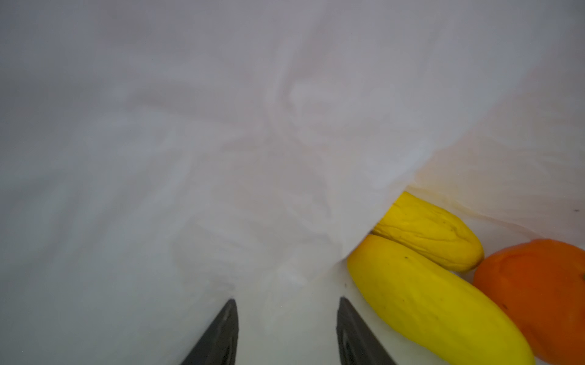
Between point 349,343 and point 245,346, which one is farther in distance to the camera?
point 245,346

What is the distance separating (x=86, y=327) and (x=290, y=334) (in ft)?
0.57

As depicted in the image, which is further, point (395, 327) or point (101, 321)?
point (101, 321)

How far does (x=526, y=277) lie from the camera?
14.2 centimetres

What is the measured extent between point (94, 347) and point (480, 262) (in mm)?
324

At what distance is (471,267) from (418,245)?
0.05 m

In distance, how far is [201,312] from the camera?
0.582 feet

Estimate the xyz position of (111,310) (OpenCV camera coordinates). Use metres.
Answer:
(-0.155, 0.096, 0.181)

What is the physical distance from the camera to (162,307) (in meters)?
0.18

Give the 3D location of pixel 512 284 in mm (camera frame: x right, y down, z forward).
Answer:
(163, 61, 147)

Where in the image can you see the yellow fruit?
(427, 300)

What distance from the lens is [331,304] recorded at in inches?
6.99

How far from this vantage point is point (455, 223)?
0.585 feet

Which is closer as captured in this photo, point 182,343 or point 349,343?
point 349,343

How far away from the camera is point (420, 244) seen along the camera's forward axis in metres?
0.17

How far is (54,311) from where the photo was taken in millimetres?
182

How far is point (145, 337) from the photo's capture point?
167 millimetres

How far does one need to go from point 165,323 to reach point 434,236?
238mm
